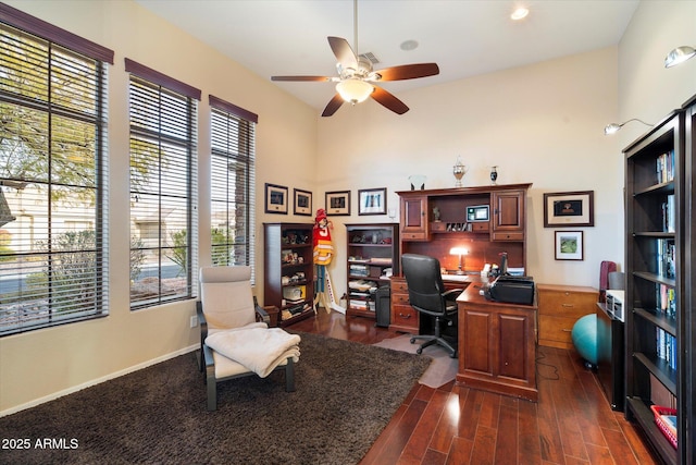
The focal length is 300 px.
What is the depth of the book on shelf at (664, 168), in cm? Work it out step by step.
Edge pixels: (665, 152), (665, 182)
Actual size ≈ 20.3 cm
Apparent size = 182 − 152 = 30 px
Depth = focal length × actual size / apparent size = 300 × 20.3 / 30 = 203.0 cm
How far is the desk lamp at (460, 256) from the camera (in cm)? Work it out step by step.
Edge pixels: (460, 246), (459, 274)
Actual size ≈ 40.8 cm
Apparent size = √((460 − 459)² + (274 − 246)²) = 28 px
Depth = focal length × actual size / apparent size = 300 × 40.8 / 28 = 437.1 cm
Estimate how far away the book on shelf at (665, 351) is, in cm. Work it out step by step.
Edge pixels: (656, 327), (675, 370)
Actual size ≈ 32.1 cm
Apparent size = √((675 − 656)² + (370 − 327)²) = 47 px
Depth = focal length × actual size / apparent size = 300 × 32.1 / 47 = 204.9 cm
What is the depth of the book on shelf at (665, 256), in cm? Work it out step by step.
Edge pixels: (665, 238), (665, 278)
Actual size ≈ 27.5 cm
Apparent size = 278 − 238 = 40 px
Depth = focal length × actual size / apparent size = 300 × 27.5 / 40 = 206.2 cm
